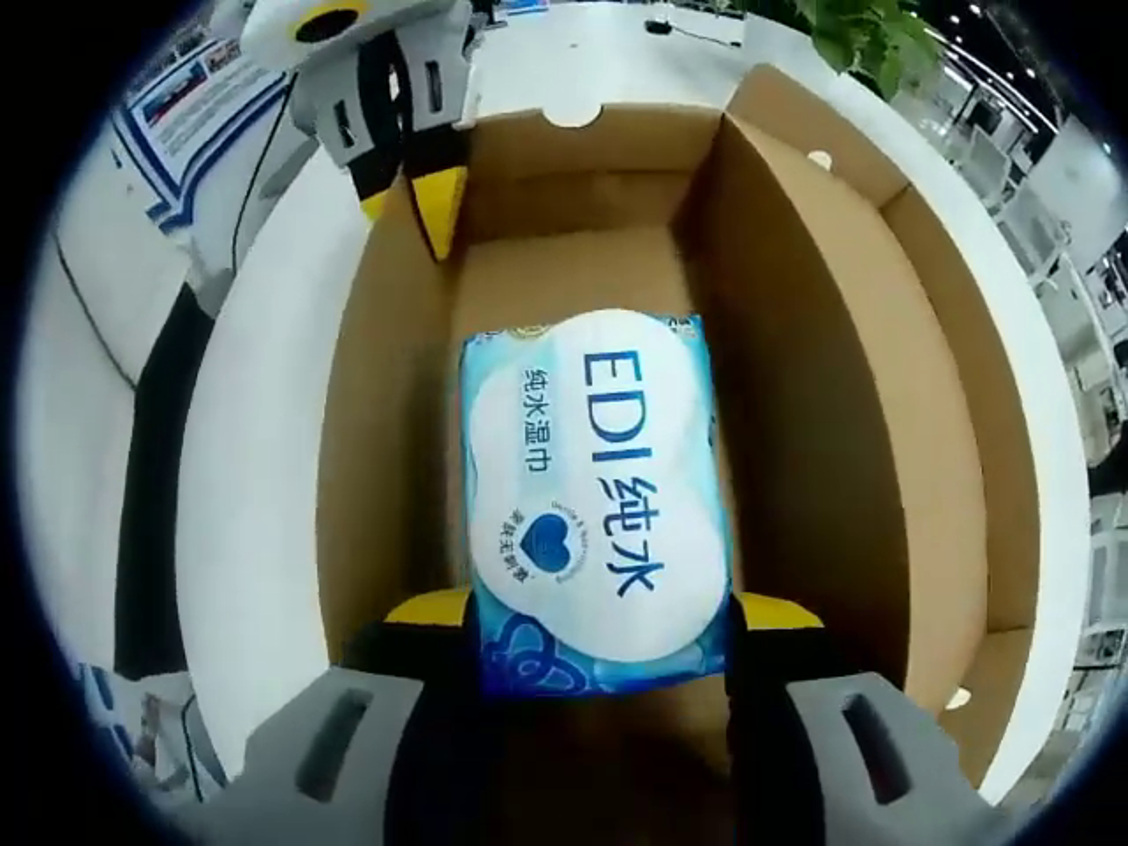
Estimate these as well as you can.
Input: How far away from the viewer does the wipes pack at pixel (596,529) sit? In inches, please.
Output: 3.9 inches
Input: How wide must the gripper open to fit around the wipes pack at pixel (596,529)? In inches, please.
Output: 2.9 inches
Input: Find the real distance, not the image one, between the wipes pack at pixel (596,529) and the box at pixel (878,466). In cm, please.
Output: 8.3 centimeters
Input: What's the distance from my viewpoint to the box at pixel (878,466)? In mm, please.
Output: 83 millimeters
